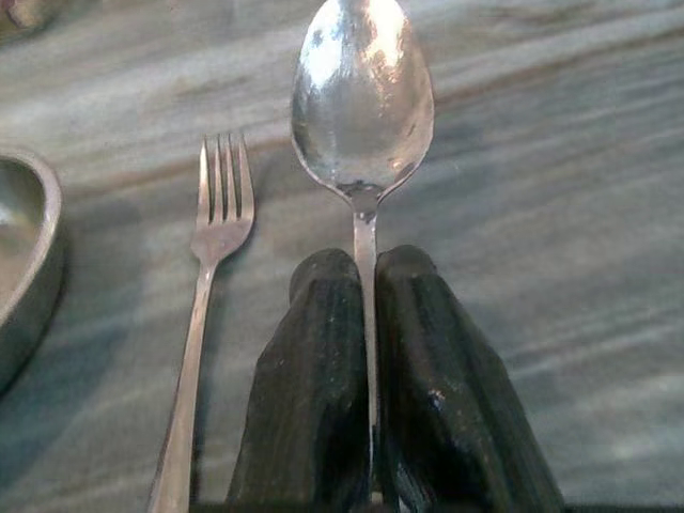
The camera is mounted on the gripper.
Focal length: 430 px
I'd like the distance from the camera to the surface at (302, 91). Give it in centimetres.

11.9 centimetres, roughly.

I'd like the distance from the camera to the surface at (413, 62). Give it in centimetres.

12.2 centimetres, roughly.

I'd like the distance from the camera to the surface at (220, 229). Give it in centimetres.

15.5 centimetres, roughly.

I'd like the distance from the camera to the surface at (352, 482). Give it in centimetres.

6.4 centimetres, roughly.

I'd like the distance from the camera to the surface at (330, 22). Give it in centimetres.

11.9 centimetres, roughly.

I'd like the distance from the camera to the surface at (315, 139). Give it in centimetres.

11.9 centimetres, roughly.

